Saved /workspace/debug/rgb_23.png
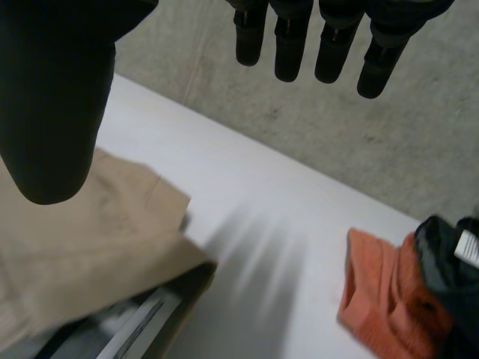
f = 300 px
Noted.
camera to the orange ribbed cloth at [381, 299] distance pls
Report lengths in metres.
roughly 0.276 m
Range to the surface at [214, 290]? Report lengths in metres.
roughly 0.239 m
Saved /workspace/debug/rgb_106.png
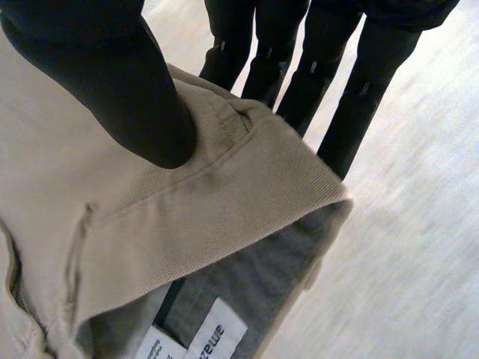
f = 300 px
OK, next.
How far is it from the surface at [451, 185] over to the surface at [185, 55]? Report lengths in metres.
roughly 0.565 m
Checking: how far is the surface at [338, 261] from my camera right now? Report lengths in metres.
roughly 0.504 m
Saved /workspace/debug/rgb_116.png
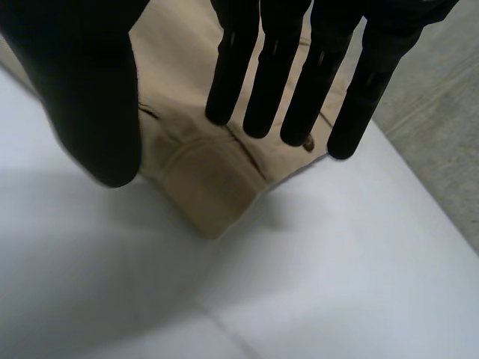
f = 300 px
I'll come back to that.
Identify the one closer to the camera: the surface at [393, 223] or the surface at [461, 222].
the surface at [393, 223]
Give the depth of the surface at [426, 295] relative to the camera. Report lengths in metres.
roughly 0.255 m
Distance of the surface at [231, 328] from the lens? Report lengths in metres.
roughly 0.134 m
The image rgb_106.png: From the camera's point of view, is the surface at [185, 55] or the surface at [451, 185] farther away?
the surface at [185, 55]
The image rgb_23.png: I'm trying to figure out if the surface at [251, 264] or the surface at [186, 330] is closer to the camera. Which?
the surface at [186, 330]
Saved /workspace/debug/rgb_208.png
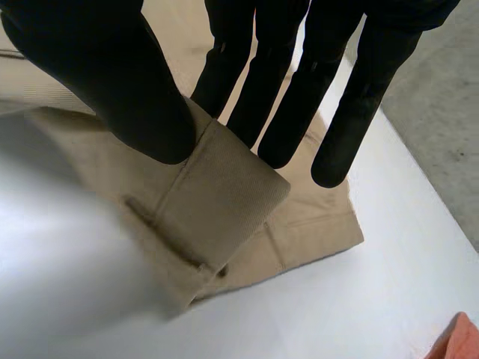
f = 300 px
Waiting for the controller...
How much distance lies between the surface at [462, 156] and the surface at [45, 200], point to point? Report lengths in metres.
roughly 0.697 m
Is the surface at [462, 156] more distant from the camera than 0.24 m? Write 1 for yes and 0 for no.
1
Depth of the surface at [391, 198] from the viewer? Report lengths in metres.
roughly 0.490 m
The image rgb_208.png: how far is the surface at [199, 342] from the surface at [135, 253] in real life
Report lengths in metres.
roughly 0.080 m
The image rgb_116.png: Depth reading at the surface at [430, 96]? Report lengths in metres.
roughly 0.520 m
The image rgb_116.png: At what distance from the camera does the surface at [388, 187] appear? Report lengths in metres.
roughly 0.383 m
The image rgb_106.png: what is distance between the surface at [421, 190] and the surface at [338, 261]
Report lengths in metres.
roughly 0.200 m
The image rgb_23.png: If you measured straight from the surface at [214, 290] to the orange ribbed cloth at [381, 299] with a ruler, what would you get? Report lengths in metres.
roughly 0.161 m
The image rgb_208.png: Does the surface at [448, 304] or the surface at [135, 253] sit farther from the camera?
the surface at [448, 304]
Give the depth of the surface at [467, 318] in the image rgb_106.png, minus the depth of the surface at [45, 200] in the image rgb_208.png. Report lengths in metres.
0.245 m
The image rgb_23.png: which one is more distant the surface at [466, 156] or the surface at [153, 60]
the surface at [153, 60]
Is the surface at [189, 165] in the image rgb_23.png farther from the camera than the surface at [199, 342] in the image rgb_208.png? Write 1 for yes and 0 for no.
1
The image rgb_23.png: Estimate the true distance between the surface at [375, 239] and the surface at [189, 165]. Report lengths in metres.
roughly 0.264 m
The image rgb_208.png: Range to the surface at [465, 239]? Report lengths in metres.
roughly 0.580 m
